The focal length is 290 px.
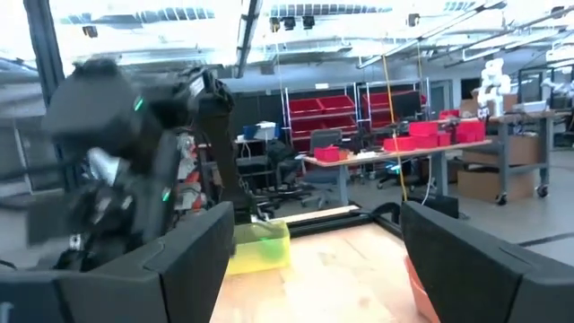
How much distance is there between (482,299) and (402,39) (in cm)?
529.1

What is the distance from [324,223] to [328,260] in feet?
0.560

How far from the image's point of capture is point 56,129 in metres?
0.199

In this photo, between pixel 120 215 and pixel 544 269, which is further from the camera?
pixel 120 215

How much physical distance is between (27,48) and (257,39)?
115.63 inches

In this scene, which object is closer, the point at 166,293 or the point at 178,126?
the point at 166,293

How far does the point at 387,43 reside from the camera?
4.637m

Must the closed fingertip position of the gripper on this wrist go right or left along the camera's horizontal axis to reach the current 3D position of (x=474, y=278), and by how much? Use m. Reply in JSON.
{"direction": "right", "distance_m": 0.034}

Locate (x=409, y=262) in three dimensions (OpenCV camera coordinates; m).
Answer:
(0.182, 0.149, 0.435)

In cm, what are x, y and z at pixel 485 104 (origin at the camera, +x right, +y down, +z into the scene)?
(201.2, -60.1, 293.6)

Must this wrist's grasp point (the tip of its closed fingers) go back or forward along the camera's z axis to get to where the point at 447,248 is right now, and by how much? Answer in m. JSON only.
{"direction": "back", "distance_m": 0.030}

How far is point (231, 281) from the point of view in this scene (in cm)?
56.8

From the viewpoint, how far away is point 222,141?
607 millimetres

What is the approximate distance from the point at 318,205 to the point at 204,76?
3.051 metres

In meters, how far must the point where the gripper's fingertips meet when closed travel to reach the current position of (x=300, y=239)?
0.659

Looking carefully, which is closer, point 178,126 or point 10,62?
point 178,126

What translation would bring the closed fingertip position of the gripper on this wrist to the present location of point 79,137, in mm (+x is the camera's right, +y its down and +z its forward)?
(-159, -37, 96)

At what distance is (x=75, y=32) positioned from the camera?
3.905 meters

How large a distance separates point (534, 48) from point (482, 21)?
0.958 metres

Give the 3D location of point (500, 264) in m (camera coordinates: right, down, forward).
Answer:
(0.046, 0.022, 0.062)

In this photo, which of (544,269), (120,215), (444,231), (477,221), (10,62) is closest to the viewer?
(544,269)

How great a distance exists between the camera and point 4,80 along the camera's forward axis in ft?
12.155

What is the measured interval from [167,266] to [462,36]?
579.7 cm

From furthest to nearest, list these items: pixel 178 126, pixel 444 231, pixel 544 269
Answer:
pixel 178 126
pixel 444 231
pixel 544 269

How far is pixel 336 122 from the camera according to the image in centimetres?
425.6

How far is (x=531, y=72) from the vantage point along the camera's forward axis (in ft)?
14.480

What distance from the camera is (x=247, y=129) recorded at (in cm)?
385.6
